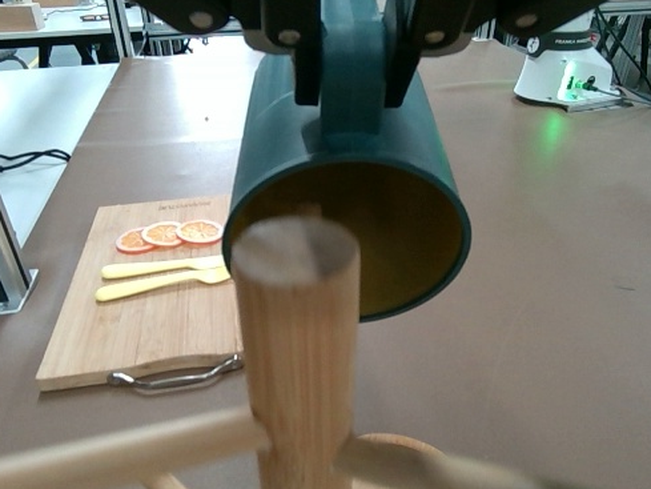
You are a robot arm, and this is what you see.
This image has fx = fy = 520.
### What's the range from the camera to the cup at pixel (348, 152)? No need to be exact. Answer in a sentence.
Its depth is about 144 millimetres.

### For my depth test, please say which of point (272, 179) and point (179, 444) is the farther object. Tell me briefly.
Point (272, 179).

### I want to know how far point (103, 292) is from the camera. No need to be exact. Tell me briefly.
Looks like 531 millimetres.

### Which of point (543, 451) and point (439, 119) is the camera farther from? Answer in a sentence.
It would be point (439, 119).

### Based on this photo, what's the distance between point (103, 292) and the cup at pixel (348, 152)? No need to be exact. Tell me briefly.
About 460 millimetres, straight-line.

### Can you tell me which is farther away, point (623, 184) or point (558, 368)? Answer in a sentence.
I'd go with point (623, 184).

